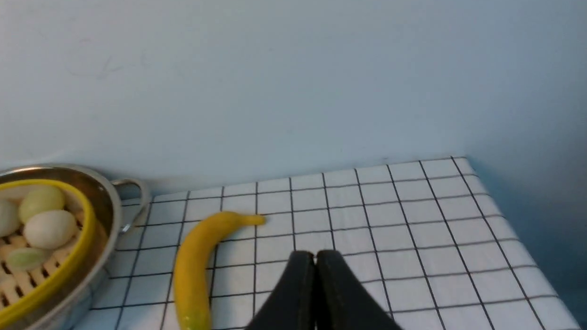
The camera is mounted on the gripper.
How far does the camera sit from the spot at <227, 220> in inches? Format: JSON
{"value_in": 20.7}

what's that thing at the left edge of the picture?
it's a shiny metal pot with a handle and some roundish things in it.

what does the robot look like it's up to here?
probably picking up the banana

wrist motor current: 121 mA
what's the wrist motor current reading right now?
121 mA

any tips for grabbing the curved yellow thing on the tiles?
grip it gently around the middle

